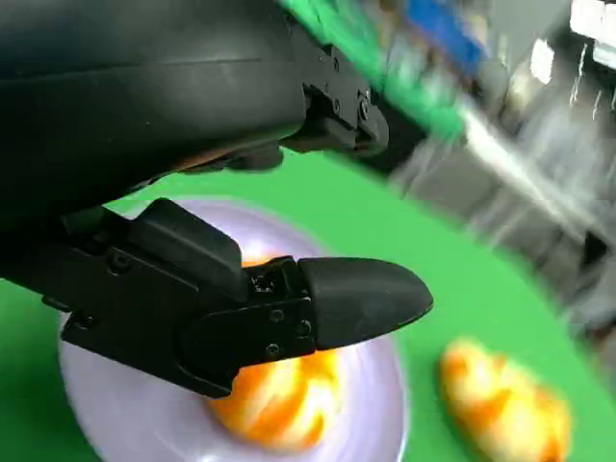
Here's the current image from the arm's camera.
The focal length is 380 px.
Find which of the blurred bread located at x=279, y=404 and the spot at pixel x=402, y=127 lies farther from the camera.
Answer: The spot at pixel x=402, y=127.
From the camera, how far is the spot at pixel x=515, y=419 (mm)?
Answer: About 252 millimeters.
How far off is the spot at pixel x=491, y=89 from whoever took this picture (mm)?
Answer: About 1087 millimeters.
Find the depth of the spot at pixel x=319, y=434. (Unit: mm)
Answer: About 182 millimeters.
